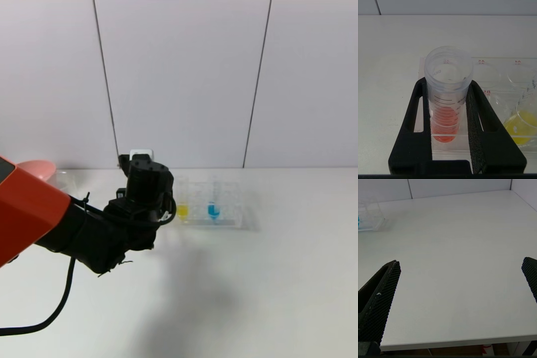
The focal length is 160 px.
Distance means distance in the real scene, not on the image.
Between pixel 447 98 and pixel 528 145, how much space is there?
0.14 m

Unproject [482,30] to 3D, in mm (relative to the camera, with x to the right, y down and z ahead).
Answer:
(65, -110, 302)

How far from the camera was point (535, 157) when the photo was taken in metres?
0.19

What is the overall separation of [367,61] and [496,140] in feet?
0.81

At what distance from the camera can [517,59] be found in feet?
0.89

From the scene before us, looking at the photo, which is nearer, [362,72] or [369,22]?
[362,72]

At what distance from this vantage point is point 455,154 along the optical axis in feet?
0.61

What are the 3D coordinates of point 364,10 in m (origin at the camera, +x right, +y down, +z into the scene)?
(-0.164, -0.156, 0.300)

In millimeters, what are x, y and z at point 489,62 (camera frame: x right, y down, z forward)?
(68, -44, 265)

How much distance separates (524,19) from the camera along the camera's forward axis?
0.32m

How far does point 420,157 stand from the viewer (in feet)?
0.22

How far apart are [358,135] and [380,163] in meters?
0.05

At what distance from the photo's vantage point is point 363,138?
0.627ft

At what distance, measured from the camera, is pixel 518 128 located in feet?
0.56

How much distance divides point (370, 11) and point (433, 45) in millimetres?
154

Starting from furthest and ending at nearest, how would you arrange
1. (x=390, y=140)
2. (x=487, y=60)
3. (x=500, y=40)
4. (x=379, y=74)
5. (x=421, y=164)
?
(x=500, y=40)
(x=487, y=60)
(x=379, y=74)
(x=390, y=140)
(x=421, y=164)

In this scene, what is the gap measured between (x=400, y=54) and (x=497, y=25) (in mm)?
191

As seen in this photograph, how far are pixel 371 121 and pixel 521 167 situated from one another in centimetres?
18.9

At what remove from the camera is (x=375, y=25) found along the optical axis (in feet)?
0.97

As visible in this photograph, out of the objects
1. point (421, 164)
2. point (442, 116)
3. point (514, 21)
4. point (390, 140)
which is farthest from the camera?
point (514, 21)

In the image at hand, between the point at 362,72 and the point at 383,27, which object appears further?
the point at 383,27

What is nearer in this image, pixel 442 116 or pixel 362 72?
pixel 442 116

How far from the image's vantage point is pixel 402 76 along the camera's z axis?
242 mm
